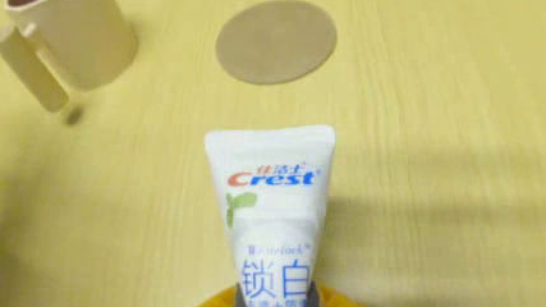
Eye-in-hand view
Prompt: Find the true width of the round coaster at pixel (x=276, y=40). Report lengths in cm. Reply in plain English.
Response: The round coaster at pixel (x=276, y=40) is approximately 9.2 centimeters in width.

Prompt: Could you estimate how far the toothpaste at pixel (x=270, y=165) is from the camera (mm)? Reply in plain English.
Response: Seen from the camera, the toothpaste at pixel (x=270, y=165) lies at a depth of 148 millimeters.

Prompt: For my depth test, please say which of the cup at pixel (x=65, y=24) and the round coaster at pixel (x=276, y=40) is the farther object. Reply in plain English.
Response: Given the cup at pixel (x=65, y=24) and the round coaster at pixel (x=276, y=40), the farther one from the lens is the round coaster.

